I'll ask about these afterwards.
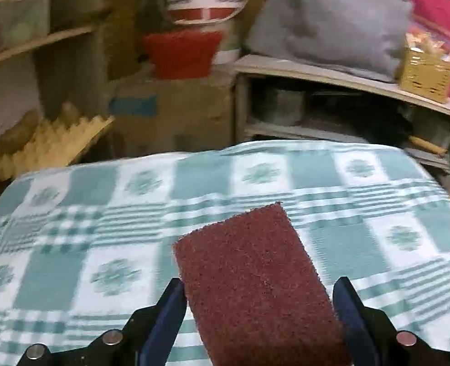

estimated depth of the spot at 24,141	24.1 inches
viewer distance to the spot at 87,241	11.5 inches
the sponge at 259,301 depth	4.1 inches
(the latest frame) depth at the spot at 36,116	27.0 inches
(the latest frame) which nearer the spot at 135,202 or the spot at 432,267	The spot at 432,267
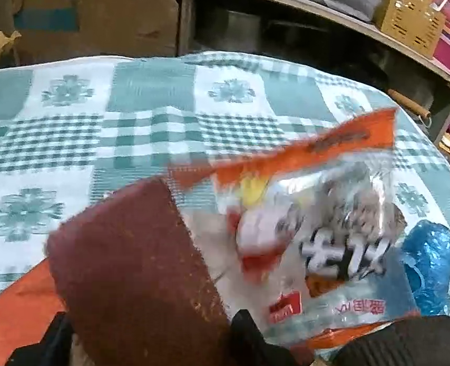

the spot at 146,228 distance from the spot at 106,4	24.4 inches
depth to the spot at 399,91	33.6 inches
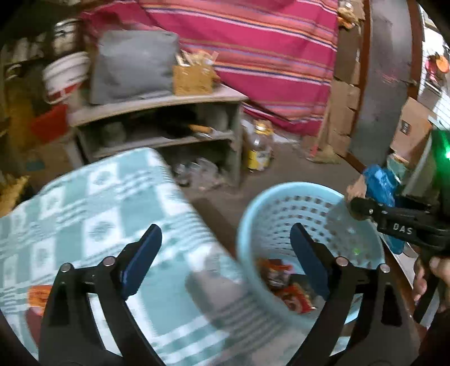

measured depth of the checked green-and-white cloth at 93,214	10.0 inches
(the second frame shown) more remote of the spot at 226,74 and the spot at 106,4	The spot at 106,4
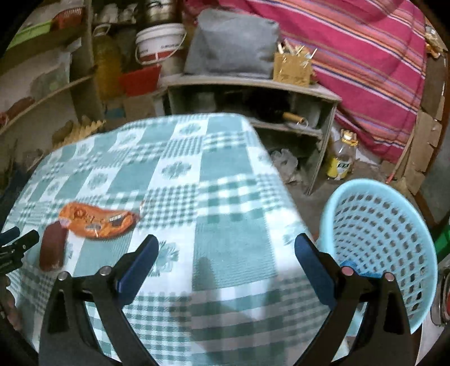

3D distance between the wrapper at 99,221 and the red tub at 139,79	29.2 inches
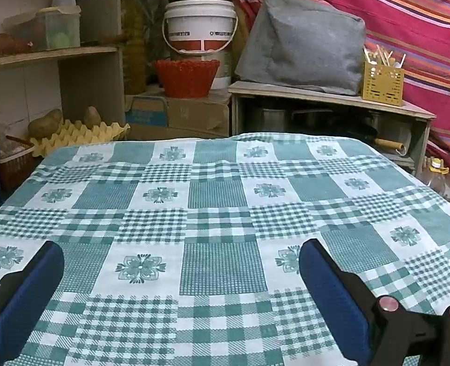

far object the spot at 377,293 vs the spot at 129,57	The spot at 129,57
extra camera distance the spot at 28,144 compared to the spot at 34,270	19.2 inches
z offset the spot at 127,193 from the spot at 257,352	8.5 inches
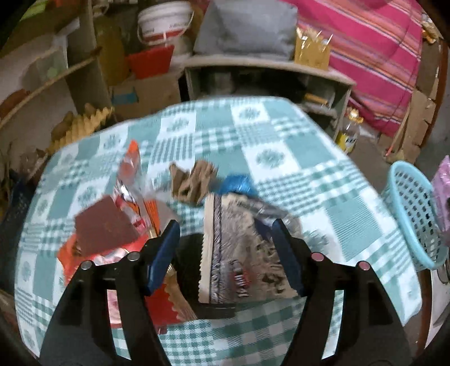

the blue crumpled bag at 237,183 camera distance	7.5 inches
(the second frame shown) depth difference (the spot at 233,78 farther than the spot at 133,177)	5.3 inches
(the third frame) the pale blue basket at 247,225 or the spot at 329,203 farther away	The spot at 329,203
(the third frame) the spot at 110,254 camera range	7.9 inches
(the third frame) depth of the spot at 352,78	40.8 inches
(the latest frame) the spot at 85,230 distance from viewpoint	5.6 inches
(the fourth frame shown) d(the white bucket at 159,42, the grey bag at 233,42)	17.0 inches
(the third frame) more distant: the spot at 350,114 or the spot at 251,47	The spot at 350,114
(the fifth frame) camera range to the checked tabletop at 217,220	14.2 inches
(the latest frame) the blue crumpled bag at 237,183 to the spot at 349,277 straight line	5.8 inches
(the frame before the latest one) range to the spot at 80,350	6.9 inches
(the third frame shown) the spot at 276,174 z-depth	47.1 inches
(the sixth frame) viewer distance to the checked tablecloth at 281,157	10.9 inches
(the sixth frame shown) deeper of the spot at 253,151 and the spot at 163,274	The spot at 253,151
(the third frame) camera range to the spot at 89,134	24.4 inches
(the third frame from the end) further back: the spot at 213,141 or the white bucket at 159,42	The white bucket at 159,42
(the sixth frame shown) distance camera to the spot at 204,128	13.5 inches
